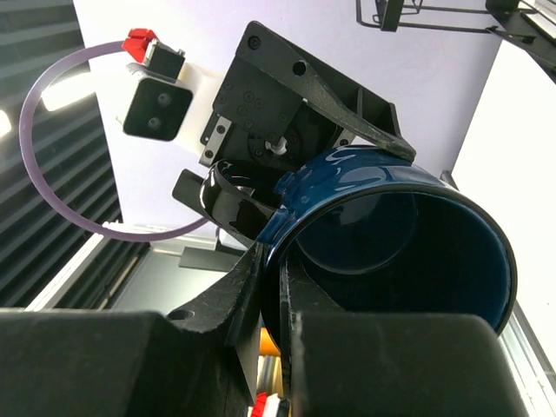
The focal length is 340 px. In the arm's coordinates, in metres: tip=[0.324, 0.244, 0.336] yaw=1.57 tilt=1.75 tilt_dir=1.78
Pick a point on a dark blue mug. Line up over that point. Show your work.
Dark blue mug: at (391, 239)
Going straight down, the gripper lands at: (477, 283)
Offset right in the image ≈ 0.032 m, ignoring height (the point only appears left of the landing spot because of the viewpoint)
Offset up in the image ≈ 0.038 m
Image right, in the arm's axes = (cos(yaw), sin(yaw)) = (cos(1.57), sin(1.57)) = (0.001, 1.000)
Image up, in the arm's axes = (-sin(yaw), cos(yaw)) = (-1.000, 0.001)
Move = offset right * image right + offset up * image up = 0.032 * (0.001, 1.000) + 0.038 * (-1.000, 0.001) = (-0.038, 0.032) m
New position = tip + move = (0.324, 0.244) + (-0.038, 0.032) = (0.286, 0.276) m
Length of the move = sqrt((-0.038)^2 + 0.032^2) = 0.050 m
Lined up before moving (within 0.02 m)? 0.050 >= 0.02, so no
